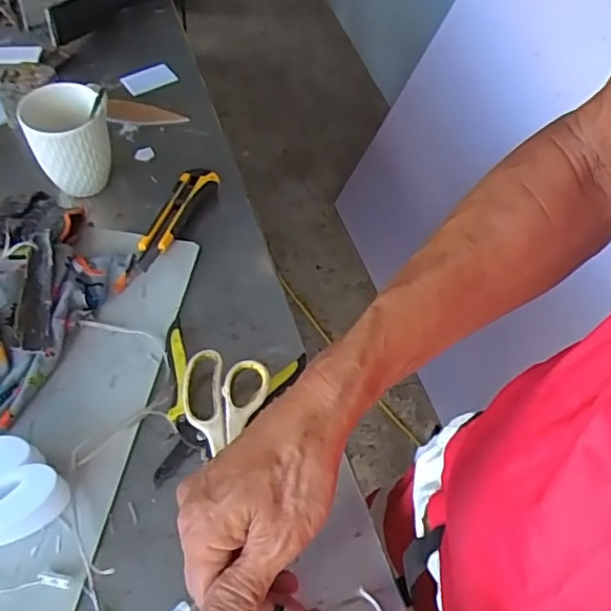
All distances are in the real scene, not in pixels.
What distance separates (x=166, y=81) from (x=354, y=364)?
64.9 cm

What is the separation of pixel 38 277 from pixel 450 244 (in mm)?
417

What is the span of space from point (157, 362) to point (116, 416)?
61 millimetres

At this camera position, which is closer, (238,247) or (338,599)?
(338,599)

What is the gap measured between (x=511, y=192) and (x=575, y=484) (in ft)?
0.543

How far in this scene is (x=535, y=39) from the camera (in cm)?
115.4

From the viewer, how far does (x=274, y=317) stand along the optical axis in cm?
61.3

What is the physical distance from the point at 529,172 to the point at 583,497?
182 mm

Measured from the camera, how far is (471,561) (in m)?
0.300

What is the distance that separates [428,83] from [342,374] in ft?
4.056

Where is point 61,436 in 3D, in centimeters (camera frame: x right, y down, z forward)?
(-21.3, 11.4, 52.9)

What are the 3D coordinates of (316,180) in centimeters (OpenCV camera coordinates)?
(3.2, -37.0, 177.9)

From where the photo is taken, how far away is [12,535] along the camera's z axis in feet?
1.568

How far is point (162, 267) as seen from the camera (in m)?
0.621

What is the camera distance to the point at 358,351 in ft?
1.016

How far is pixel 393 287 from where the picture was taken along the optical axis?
12.88 inches

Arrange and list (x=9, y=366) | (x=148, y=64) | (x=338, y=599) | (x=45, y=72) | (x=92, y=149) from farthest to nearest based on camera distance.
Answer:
(x=148, y=64) > (x=45, y=72) > (x=92, y=149) > (x=9, y=366) > (x=338, y=599)

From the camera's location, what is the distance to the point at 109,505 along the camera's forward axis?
1.635 feet

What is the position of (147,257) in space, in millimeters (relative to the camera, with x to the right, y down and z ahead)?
(-162, -49, 619)

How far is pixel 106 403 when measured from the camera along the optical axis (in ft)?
1.807

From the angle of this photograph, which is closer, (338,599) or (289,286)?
(338,599)

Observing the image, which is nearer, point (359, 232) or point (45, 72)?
point (45, 72)

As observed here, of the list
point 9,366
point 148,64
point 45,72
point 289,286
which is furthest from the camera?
point 289,286
